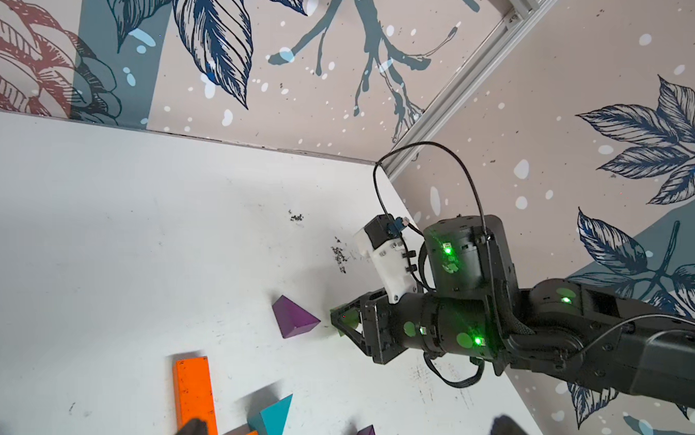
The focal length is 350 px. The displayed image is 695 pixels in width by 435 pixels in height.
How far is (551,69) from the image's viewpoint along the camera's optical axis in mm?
662

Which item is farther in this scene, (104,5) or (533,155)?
(533,155)

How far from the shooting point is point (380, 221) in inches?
15.77

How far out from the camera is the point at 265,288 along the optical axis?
1.455 feet

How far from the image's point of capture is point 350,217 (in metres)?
0.66

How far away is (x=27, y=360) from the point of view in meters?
0.27

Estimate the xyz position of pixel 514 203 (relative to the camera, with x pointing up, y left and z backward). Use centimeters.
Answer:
(2.4, -33.7, -70.5)

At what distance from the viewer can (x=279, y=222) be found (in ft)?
1.75

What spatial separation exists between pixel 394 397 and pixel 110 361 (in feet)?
1.11

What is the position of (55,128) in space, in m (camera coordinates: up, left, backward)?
(0.094, 0.334, -0.403)

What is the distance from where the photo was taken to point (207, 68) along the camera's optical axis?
49.8cm

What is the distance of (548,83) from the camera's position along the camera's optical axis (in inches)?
26.15

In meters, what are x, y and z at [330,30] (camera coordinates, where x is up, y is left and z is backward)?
(0.270, 0.027, -0.552)

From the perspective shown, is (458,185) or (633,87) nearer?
(633,87)

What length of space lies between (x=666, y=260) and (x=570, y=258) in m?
0.13

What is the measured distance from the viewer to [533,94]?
0.69m

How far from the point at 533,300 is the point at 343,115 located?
1.682ft

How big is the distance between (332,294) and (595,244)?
46.8 cm

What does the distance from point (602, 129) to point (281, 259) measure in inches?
22.58

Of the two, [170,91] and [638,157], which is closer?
[170,91]

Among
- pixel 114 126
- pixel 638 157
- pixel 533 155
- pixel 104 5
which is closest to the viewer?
pixel 104 5

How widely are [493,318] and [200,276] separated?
0.31 meters

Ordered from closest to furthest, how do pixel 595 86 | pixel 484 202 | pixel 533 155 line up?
pixel 595 86
pixel 533 155
pixel 484 202
